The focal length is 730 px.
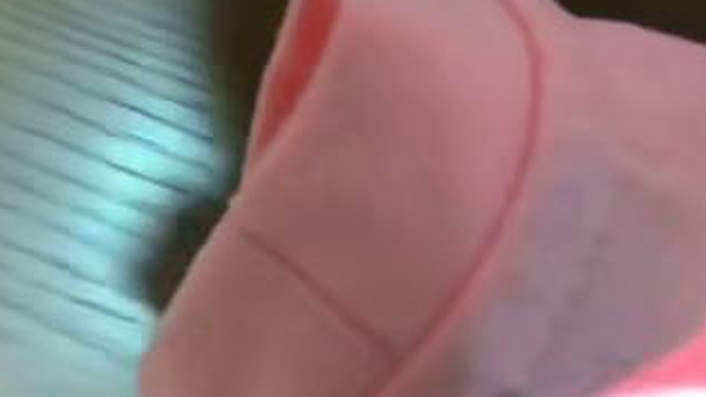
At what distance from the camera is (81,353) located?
152 mm

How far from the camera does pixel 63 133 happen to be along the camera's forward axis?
5.27 inches

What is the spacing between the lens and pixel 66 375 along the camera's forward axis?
154 millimetres

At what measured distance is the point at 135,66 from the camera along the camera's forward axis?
13.0cm

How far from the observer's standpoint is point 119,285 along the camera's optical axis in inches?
5.77

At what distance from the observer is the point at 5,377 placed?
0.153 metres

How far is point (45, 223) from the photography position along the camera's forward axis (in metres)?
0.141

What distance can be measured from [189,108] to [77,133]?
23 mm

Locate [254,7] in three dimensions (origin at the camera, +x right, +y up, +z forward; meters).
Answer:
(-0.018, 0.034, 0.128)

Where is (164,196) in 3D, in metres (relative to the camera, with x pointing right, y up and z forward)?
(-0.037, 0.000, 0.140)

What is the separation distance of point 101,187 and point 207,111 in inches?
1.05

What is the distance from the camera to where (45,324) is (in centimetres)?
14.9

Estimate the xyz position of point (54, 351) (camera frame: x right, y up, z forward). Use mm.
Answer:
(-65, -34, 151)

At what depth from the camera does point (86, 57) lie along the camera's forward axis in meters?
0.129

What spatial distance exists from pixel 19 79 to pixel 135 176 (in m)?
0.029
